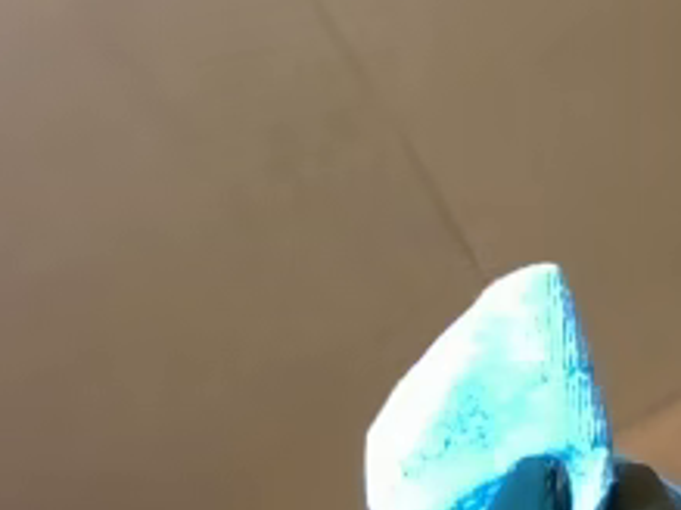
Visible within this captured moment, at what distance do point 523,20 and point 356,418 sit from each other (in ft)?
1.261

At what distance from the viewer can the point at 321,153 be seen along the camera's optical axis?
793mm

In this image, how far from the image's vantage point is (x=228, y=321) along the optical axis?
0.870 m

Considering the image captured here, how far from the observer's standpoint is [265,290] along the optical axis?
85.4cm

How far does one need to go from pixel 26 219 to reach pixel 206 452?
0.257m

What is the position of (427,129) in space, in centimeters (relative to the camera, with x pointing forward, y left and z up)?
(78.3, -6.8, 9.7)

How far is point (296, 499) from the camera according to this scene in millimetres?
969

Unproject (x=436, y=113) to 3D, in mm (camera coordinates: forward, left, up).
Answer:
(776, -75, 109)

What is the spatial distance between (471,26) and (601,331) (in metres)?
0.304

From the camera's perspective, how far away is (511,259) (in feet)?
2.756

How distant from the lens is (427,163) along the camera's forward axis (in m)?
0.798

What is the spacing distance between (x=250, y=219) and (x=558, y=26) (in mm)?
281

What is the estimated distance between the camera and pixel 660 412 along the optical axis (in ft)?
2.996

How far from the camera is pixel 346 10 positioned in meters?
0.737

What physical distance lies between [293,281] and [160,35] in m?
0.222

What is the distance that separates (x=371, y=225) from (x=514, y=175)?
120 mm

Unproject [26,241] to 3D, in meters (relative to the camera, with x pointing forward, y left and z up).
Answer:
(0.828, 0.225, 0.014)

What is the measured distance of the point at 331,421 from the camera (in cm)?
92.3

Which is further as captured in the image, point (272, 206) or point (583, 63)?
point (272, 206)
